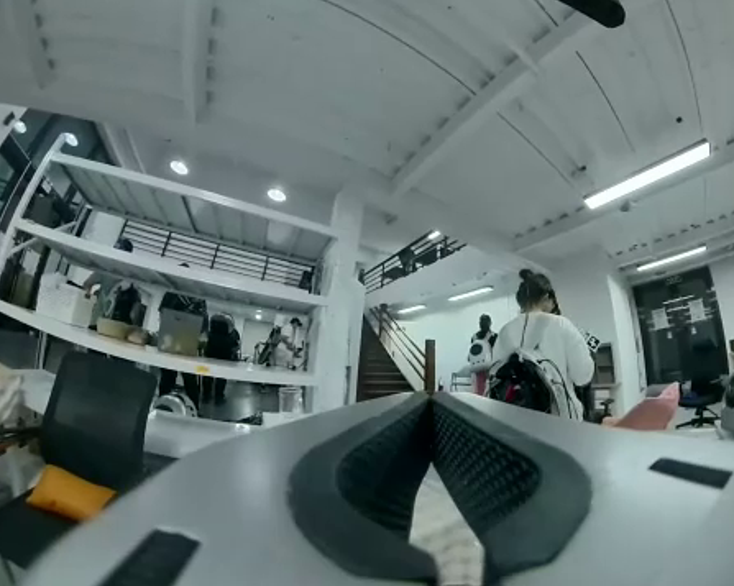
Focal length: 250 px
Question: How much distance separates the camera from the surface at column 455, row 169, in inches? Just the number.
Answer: 79.9

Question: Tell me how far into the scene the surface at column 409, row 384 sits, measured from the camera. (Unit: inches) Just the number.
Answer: 180.7

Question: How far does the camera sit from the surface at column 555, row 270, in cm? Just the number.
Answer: 336.8

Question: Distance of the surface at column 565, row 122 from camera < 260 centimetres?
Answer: Yes

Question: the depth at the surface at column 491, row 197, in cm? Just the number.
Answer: 230.1

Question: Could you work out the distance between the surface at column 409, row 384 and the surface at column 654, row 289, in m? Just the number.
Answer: 5.599

